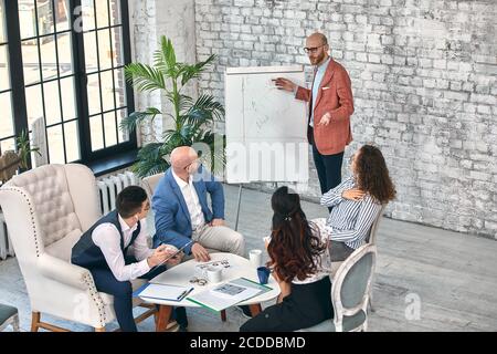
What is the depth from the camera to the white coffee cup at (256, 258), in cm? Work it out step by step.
Edge pixels: (255, 249), (255, 267)
True span across the line of sight ≈ 11.6 cm
Apparent span = 267 − 249 = 18 px
Focal length ≈ 990 px
Depth = focal length × true span / apparent span = 990 × 11.6 / 18 = 638.0 cm
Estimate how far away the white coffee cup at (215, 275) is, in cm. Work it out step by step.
Edge pixels: (212, 265), (212, 283)
True span across the line of sight ≈ 10.9 cm
Apparent span = 283 − 265 = 18 px
Depth = focal length × true span / apparent span = 990 × 10.9 / 18 = 599.5 cm
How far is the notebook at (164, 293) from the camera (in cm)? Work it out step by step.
Edge pixels: (138, 290), (188, 294)
True span across the line of sight ≈ 30.2 cm
Apparent span = √((188 − 138)² + (294 − 290)²) = 50 px
Depth = focal length × true span / apparent span = 990 × 30.2 / 50 = 598.0 cm
